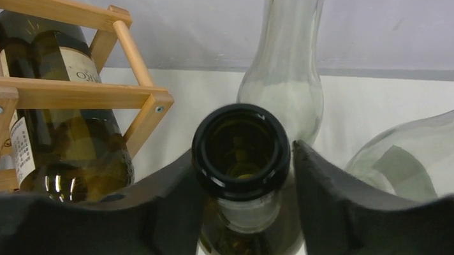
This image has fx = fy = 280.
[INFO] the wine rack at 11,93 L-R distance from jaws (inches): 5 left
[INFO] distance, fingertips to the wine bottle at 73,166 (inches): 5
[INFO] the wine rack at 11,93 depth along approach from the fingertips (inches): 1
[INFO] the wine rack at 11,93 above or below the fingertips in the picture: above
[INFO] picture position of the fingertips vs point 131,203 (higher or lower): higher
